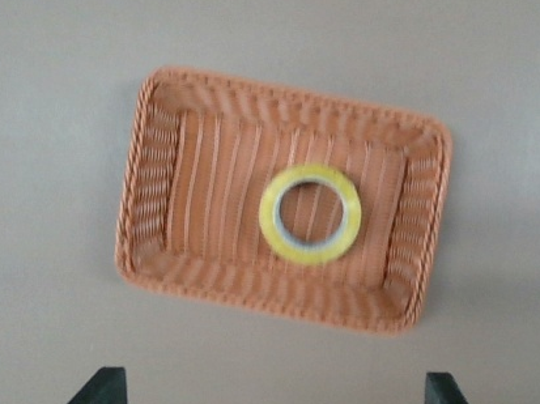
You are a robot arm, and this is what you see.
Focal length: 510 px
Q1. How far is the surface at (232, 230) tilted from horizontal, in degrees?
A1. 2 deg.

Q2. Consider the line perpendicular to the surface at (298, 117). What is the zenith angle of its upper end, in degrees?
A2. 64 deg.

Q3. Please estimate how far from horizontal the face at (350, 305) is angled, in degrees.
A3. 63 deg.

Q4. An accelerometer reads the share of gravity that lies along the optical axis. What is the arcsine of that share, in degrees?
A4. 85 deg.

